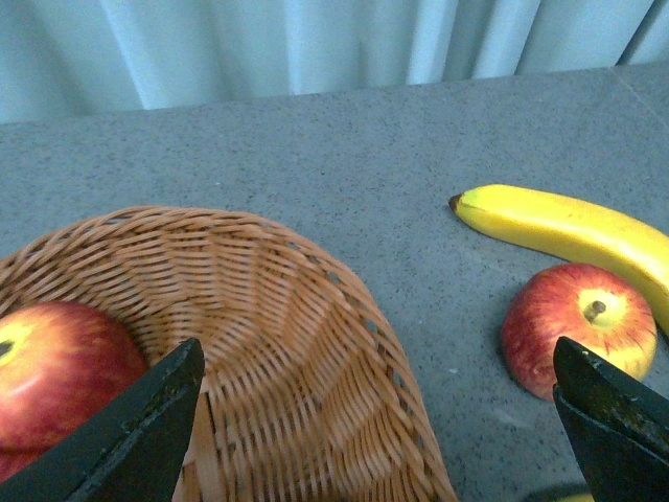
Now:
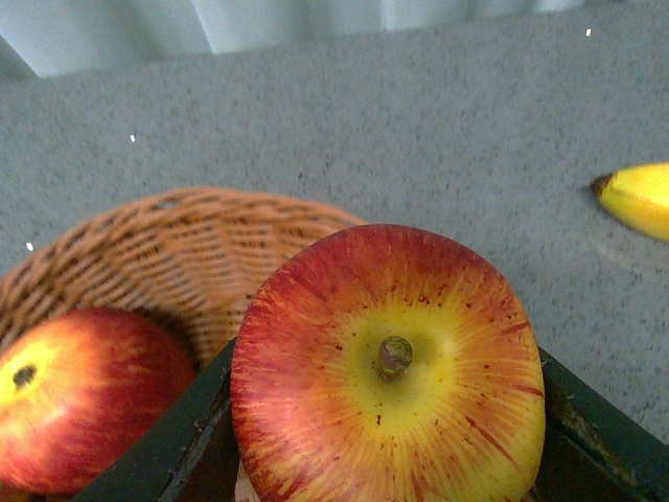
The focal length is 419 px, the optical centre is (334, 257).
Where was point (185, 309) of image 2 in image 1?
[130, 313]
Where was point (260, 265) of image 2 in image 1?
[199, 267]
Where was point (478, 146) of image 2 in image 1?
[369, 180]
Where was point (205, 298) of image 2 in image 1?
[149, 302]
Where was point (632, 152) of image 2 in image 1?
[479, 181]
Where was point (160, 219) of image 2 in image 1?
[111, 231]
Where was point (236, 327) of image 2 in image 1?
[177, 325]
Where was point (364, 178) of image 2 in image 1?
[280, 205]
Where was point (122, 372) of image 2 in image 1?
[89, 343]
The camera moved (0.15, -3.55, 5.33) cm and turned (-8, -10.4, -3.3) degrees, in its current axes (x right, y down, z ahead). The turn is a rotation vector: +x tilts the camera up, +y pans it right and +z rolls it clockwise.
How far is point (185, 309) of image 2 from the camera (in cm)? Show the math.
Match in image 1: (130, 313)
Lens distortion: small
Without the rotation = (130, 313) rotated by (8, 10.4, 3.3) degrees = (217, 243)
Parallax in y = 243 - 309 = -66 px
Pixels from centre = 243 - 257 = -14 px
Depth = (focal length * move down - pixels from centre * move ahead) / parallax = (419 * (-3.55) - (-14) * 5.33) / (-66) = (-1487.45 - (-74.62)) / (-66) = -1412.83 / (-66) = 21.4 cm
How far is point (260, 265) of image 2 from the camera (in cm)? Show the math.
Match in image 1: (199, 267)
Lens distortion: small
Without the rotation = (199, 267) rotated by (8, 10.4, 3.3) degrees = (280, 204)
Parallax in y = 204 - 265 = -61 px
Pixels from centre = 204 - 257 = -53 px
Depth = (focal length * move down - pixels from centre * move ahead) / parallax = (419 * (-3.55) - (-53) * 5.33) / (-61) = (-1487.45 - (-282.49)) / (-61) = -1204.96 / (-61) = 19.8 cm
